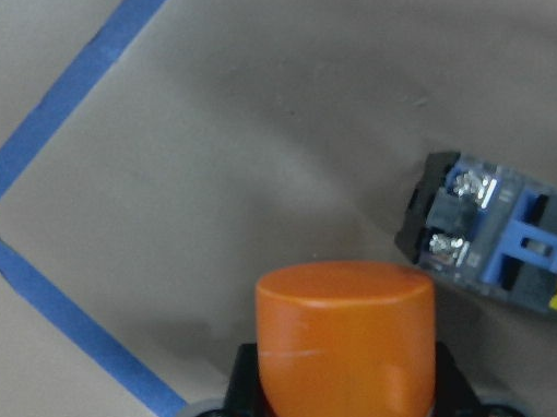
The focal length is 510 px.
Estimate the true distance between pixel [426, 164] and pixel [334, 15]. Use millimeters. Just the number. 53
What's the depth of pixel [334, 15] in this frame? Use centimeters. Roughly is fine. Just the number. 15
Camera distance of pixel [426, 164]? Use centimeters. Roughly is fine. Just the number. 15
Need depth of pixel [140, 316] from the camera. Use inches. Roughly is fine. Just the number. 6
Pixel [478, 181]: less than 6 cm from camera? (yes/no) No.
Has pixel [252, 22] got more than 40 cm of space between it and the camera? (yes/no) No.
